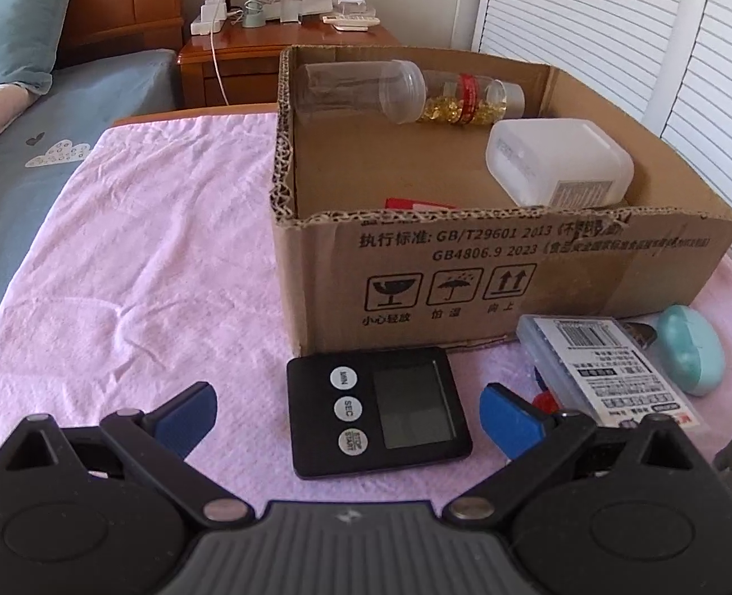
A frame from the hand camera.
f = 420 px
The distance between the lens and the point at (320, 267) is 0.135m.
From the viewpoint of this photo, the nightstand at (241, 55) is 0.702m away.
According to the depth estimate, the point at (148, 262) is 0.211m from the camera.
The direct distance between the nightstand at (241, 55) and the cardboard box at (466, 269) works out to 0.775m.
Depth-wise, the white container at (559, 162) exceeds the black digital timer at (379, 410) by 0.056m.
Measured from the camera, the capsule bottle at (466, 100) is 0.302m away.
